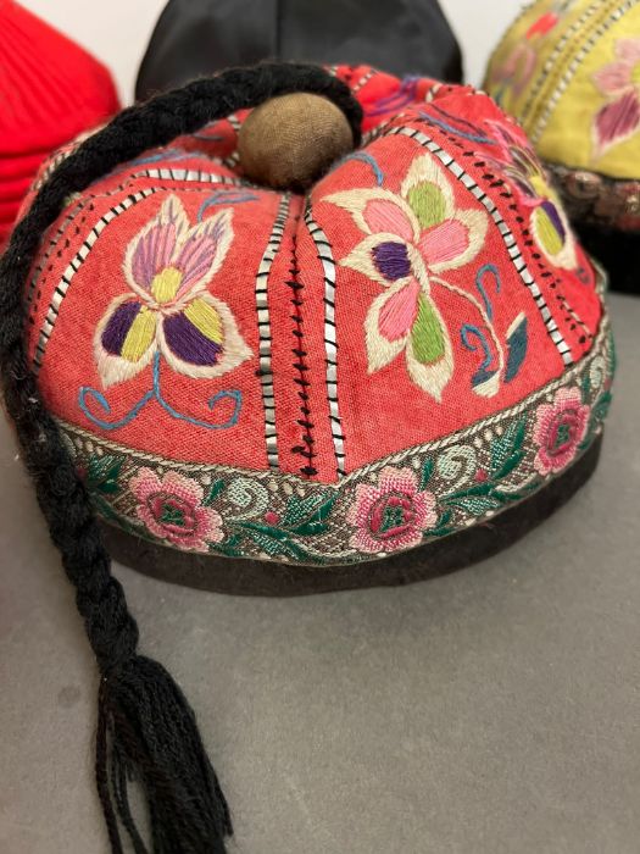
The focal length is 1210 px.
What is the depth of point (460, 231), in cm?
34.2
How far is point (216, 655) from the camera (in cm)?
35.9
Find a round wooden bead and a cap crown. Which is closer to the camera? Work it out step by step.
Round wooden bead: pixel (293, 140), depth ≈ 36.4 cm
Cap crown: pixel (321, 336), depth ≈ 32.8 cm
Compare the depths: 32.8 < 36.4
Answer: cap crown
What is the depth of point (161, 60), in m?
0.478
